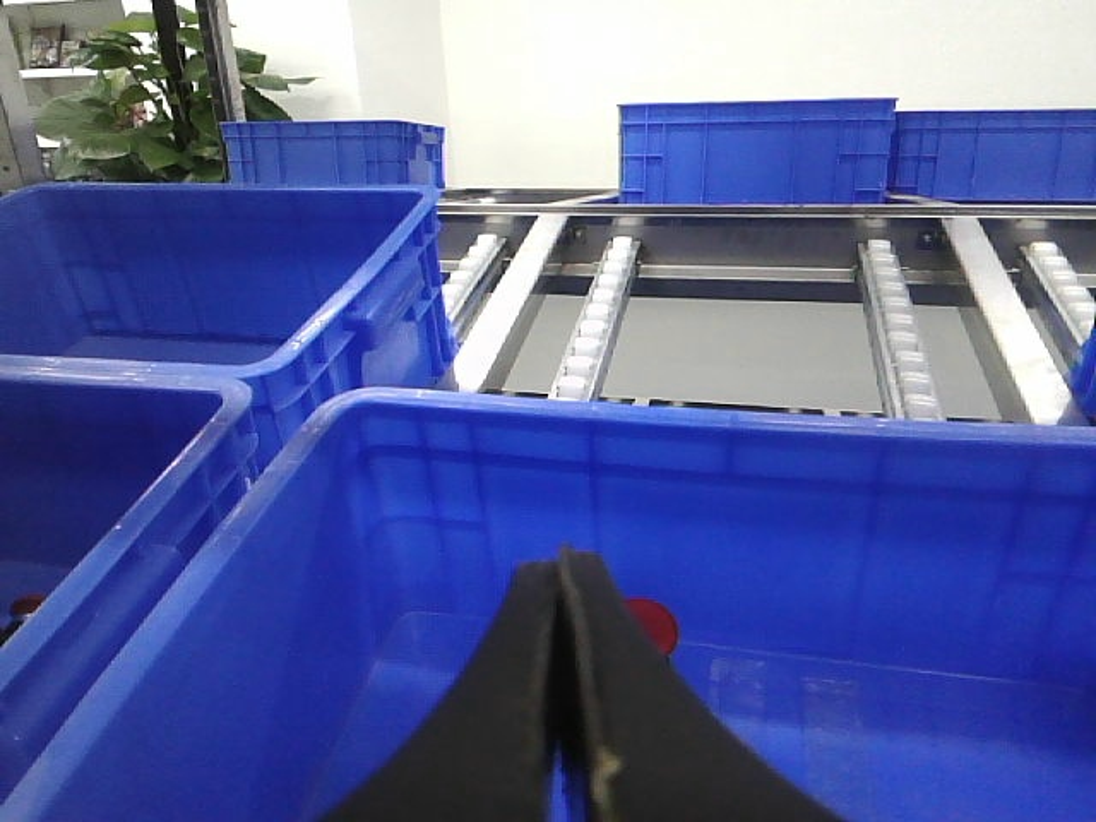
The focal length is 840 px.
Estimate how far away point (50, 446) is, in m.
0.51
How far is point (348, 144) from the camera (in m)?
1.76
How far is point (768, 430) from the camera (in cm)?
39.2
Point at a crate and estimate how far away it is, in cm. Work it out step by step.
Pixel: (790, 149)
Edges: (620, 151), (889, 151)
Apparent size = 889 - 620 = 269 px
Actual size ≈ 37.8 cm
Depth = focal length · actual size / apparent size = 840 · 37.8 / 269 = 118.0 cm
